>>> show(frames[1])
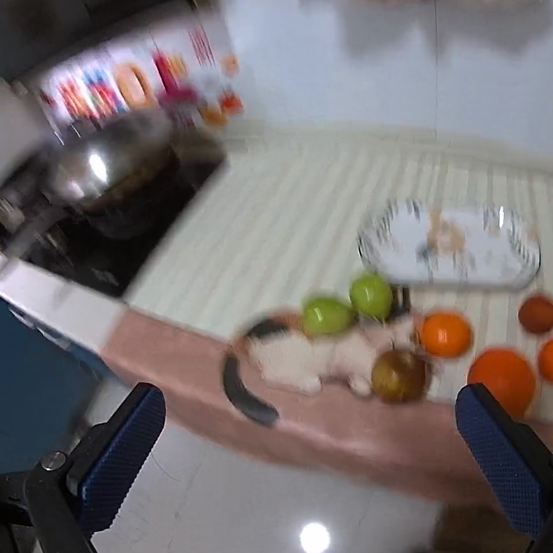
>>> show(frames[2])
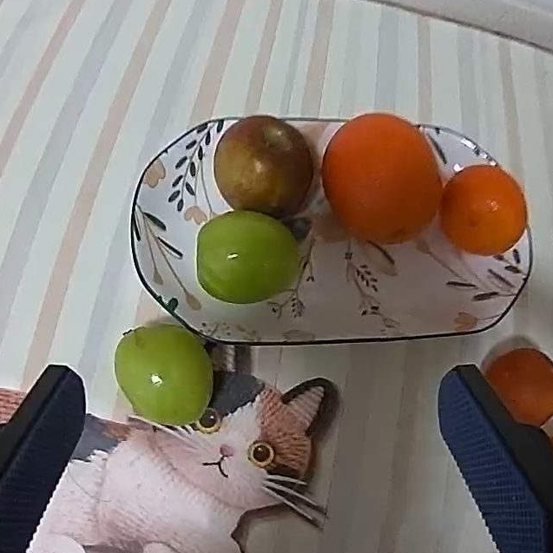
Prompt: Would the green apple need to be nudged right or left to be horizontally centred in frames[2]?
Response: right

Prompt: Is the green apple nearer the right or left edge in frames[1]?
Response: right

